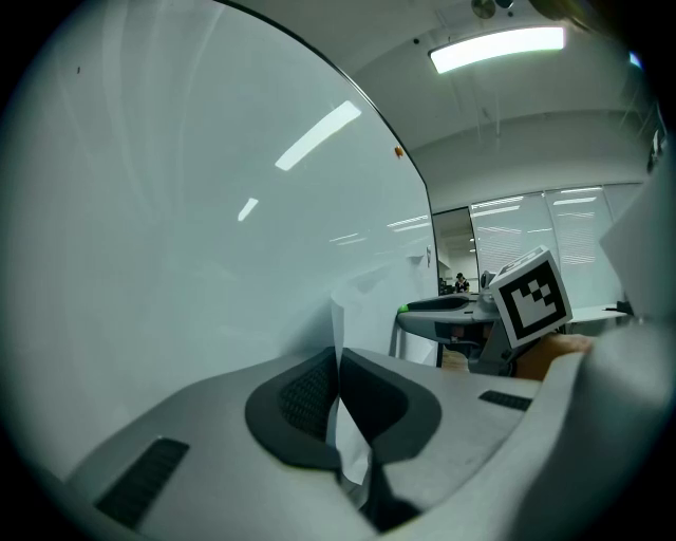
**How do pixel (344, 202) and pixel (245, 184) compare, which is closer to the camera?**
Pixel (245, 184)

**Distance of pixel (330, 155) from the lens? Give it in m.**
Approx. 0.140 m

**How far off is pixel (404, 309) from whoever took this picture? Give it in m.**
Approx. 0.221 m

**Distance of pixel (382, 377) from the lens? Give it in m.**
Approx. 0.066 m

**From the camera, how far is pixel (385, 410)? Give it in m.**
Approx. 0.060 m

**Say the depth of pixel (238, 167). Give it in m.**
Approx. 0.077 m

